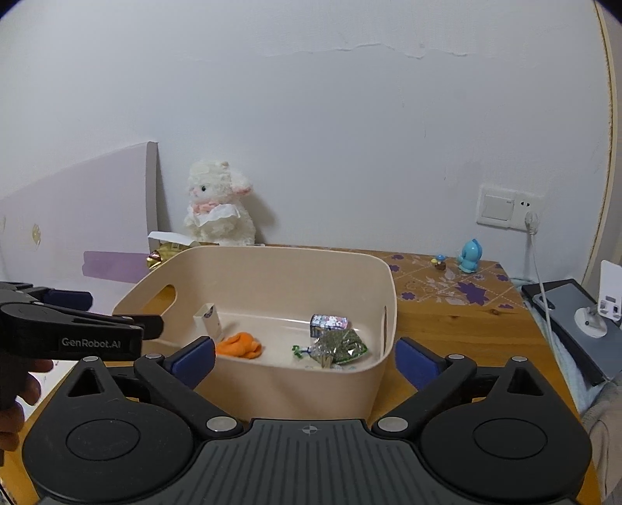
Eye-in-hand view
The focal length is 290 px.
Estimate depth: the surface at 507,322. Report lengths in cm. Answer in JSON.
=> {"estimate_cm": 40}
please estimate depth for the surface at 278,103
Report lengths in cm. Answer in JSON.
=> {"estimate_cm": 53}
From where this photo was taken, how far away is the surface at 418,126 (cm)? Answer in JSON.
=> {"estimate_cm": 50}
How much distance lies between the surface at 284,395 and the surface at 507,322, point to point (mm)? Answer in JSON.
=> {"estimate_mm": 390}
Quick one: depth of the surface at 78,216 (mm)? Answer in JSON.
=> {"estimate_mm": 700}
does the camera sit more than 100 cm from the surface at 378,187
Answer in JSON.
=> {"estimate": false}
